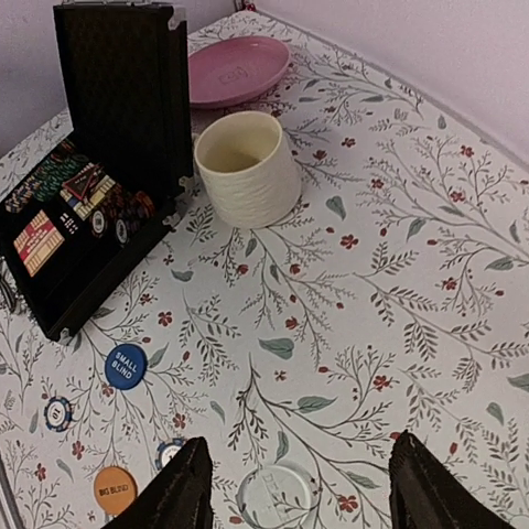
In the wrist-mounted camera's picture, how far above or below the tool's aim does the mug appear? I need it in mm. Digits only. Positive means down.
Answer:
-22
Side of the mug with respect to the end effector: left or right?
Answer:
left
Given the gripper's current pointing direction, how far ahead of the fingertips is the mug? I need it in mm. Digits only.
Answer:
267
